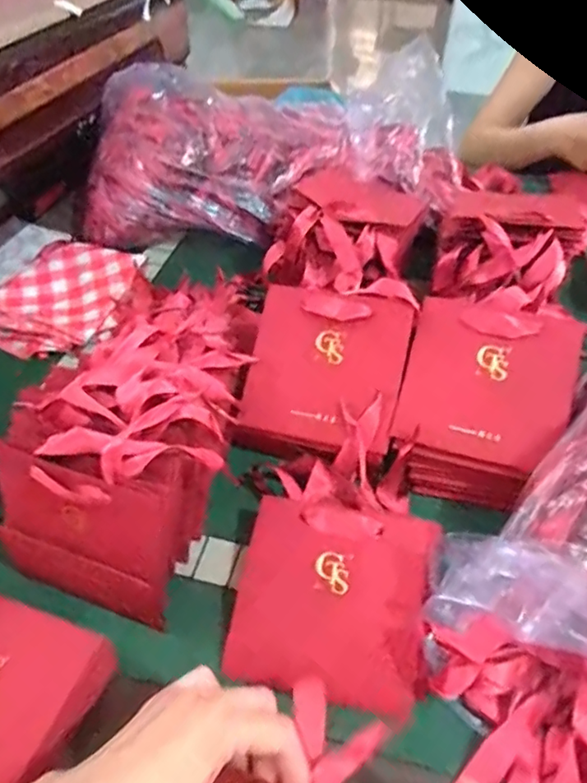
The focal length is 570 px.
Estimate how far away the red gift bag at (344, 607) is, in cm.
44.6
